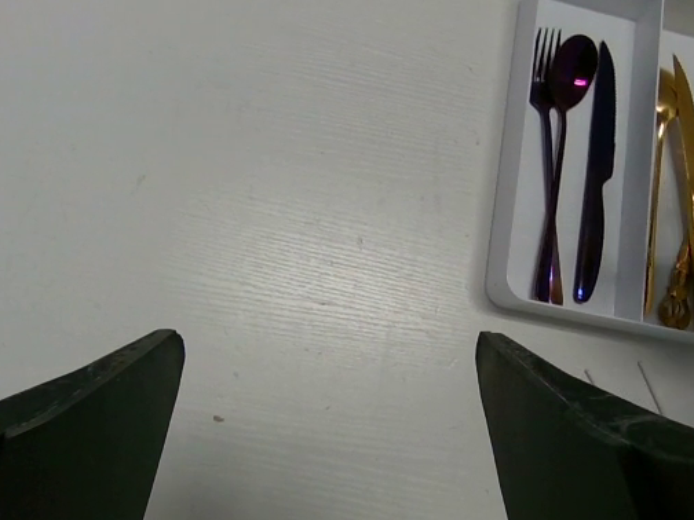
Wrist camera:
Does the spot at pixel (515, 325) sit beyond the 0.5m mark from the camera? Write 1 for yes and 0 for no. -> 0
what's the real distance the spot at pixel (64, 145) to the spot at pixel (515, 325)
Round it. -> Straight line: 0.34m.
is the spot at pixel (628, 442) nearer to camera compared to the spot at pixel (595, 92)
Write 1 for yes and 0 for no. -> 1
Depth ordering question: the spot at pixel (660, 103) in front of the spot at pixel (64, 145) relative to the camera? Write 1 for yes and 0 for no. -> 0
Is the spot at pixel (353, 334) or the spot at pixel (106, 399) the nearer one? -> The spot at pixel (106, 399), I think.
